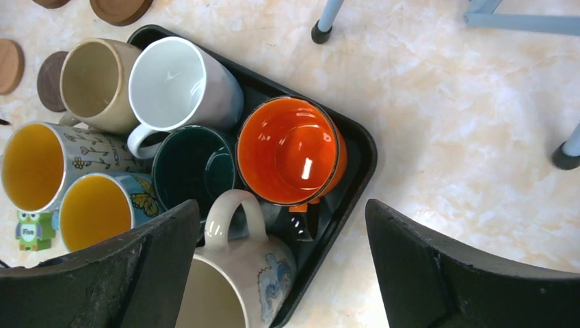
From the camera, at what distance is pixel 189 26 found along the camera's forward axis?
0.374m

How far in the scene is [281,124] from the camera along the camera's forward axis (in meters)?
0.270

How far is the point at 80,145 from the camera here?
0.276m

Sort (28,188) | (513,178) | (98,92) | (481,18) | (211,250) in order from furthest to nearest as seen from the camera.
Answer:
(98,92) > (28,188) > (513,178) > (481,18) > (211,250)

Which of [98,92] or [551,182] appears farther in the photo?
[98,92]

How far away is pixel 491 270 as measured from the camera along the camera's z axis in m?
0.063

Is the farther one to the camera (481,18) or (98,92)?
(98,92)

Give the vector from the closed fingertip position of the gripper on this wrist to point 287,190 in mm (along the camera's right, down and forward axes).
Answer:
(1, 4, 138)

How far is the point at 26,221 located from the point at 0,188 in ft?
0.334

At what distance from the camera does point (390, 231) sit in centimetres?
11.4

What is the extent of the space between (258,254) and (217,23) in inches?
11.09

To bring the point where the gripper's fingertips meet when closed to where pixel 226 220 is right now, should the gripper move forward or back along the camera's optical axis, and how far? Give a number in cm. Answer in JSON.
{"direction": "forward", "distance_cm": 6.1}

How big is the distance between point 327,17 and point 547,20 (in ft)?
0.530

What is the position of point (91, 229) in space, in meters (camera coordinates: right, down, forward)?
(-0.190, 0.061, 0.280)

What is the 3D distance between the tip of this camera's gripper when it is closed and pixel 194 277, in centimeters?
13.1

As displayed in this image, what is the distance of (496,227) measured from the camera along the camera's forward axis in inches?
10.49

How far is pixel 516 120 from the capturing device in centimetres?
26.5

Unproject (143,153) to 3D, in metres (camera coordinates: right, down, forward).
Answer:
(-0.152, -0.013, 0.304)

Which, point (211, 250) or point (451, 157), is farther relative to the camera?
point (451, 157)

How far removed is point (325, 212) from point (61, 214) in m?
0.248

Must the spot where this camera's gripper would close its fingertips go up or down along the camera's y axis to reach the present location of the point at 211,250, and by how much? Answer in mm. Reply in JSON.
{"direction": "down", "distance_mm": 39}

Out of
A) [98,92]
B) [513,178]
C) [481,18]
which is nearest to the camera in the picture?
[481,18]

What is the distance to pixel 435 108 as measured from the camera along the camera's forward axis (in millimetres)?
286

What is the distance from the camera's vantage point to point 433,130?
0.285m

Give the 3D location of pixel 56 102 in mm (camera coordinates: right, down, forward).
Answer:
(-344, -93, 430)

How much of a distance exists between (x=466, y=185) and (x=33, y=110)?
23.51 inches

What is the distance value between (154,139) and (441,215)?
295 mm
